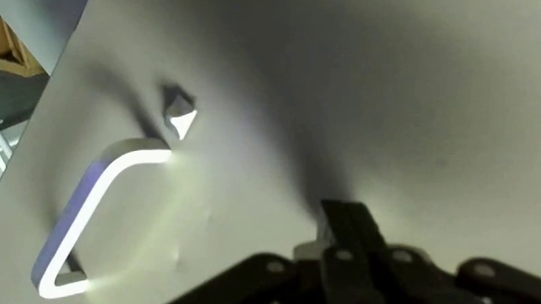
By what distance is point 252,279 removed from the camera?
117 mm

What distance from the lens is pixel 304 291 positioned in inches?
4.50

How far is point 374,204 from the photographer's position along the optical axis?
0.181m

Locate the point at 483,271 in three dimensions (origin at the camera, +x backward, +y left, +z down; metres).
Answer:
(-0.122, -0.052, 0.029)

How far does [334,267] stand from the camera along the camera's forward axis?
122 mm

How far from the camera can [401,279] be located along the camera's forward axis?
11.9cm

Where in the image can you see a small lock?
(180, 114)

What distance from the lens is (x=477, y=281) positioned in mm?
119

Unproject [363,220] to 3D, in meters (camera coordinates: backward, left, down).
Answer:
(-0.157, -0.029, 0.022)

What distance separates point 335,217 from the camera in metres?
0.158

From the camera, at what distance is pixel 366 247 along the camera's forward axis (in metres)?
0.139
